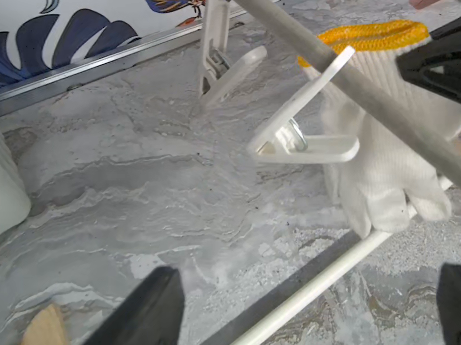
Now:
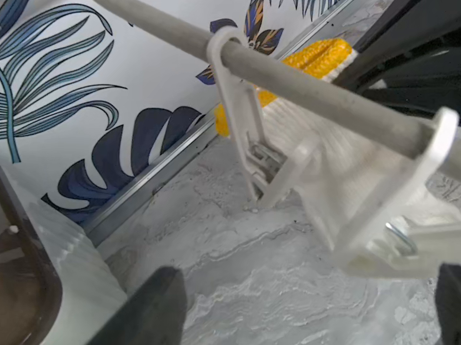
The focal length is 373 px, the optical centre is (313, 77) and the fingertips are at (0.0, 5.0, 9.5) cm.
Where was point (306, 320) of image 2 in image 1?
[183, 233]
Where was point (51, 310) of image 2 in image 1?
out of view
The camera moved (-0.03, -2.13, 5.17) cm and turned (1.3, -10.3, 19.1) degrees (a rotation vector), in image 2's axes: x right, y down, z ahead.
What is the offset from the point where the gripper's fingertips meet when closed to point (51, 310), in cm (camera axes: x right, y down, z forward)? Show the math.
In image 1: out of view, so can't triangulate
Estimated depth ≈ 23.1 cm
Right of the camera ≈ -16.2 cm
Down from the camera ≈ 13.6 cm
Offset = (right, down, depth) − fingertips = (-16.2, 13.6, 23.1) − (0.0, 5.0, 9.5) = (-16.2, 8.6, 13.6) cm
If I closed now, would that point be between the fingertips? no
